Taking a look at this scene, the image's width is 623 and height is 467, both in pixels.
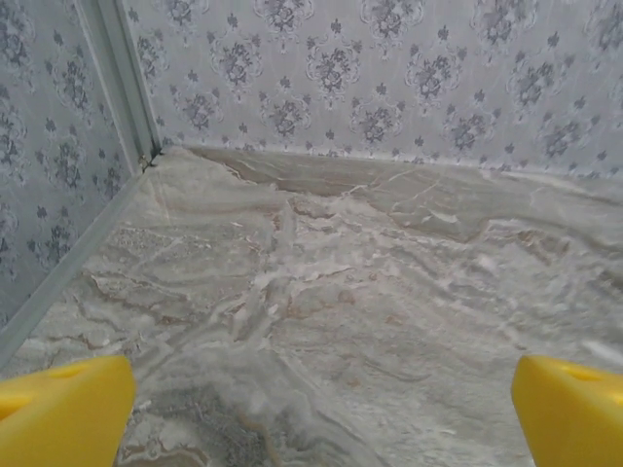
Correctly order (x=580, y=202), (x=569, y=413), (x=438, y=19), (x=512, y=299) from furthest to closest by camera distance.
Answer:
1. (x=580, y=202)
2. (x=438, y=19)
3. (x=512, y=299)
4. (x=569, y=413)

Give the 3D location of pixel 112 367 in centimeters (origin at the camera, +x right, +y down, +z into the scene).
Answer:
(-4.6, 3.0, 8.6)

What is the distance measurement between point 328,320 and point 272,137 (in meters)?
0.299

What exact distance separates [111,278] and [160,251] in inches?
1.85

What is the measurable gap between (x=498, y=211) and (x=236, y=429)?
0.339 meters

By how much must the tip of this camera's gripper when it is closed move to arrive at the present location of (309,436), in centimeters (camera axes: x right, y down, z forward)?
(-0.6, 9.1, 14.4)

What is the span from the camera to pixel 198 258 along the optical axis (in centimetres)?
34.9

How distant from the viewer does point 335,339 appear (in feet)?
0.953

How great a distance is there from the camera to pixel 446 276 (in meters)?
0.341

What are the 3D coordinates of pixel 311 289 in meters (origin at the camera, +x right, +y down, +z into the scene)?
(-0.004, 0.047, 0.326)

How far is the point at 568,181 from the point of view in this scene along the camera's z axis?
1.518ft

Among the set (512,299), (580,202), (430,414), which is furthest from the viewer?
(580,202)

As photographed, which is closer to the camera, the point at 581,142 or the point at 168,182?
the point at 168,182

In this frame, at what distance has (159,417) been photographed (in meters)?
0.243

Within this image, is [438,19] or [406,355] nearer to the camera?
[406,355]

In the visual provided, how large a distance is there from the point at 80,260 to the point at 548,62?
0.524 meters

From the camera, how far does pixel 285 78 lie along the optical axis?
0.462 m

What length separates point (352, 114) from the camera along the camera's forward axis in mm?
482

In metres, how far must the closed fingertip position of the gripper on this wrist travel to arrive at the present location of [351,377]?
0.188

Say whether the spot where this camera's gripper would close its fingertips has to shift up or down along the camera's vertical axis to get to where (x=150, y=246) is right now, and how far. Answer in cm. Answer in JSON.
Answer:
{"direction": "up", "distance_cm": 2.3}

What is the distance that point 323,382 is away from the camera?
26.4 cm

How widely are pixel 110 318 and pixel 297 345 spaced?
14.9 centimetres

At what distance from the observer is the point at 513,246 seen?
373 mm

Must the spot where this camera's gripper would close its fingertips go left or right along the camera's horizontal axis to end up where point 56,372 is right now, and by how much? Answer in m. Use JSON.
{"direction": "left", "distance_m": 0.057}

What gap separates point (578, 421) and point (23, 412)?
0.099 m

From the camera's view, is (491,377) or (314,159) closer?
(491,377)

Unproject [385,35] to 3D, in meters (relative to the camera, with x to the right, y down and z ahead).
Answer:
(0.077, -0.220, 0.419)
